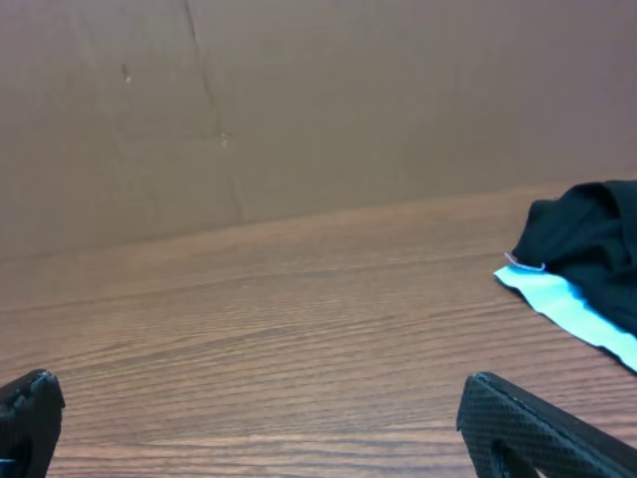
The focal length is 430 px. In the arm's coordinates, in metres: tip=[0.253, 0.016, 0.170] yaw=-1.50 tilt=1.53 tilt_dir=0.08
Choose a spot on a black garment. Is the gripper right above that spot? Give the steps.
Black garment: at (604, 234)
Going straight down, the gripper lands: below the image
Offset right in the image ≈ 0.272 m
Offset up in the image ≈ 0.261 m
Image right, in the arm's axes = (cos(yaw), sin(yaw)) = (cos(-1.50), sin(-1.50)) = (0.071, -0.997)
Image up, in the arm's axes = (-sin(yaw), cos(yaw)) = (0.997, 0.071)
Move = offset right × image right + offset up × image up = 0.272 × (0.071, -0.997) + 0.261 × (0.997, 0.071) = (0.280, -0.253) m
Target = tip + move = (0.253, 0.016) + (0.280, -0.253) = (0.533, -0.237) m
Distance to move = √(0.280² + (-0.253)²) = 0.377 m
Lined up (within 0.02 m)? 0.377 ≥ 0.02, so no
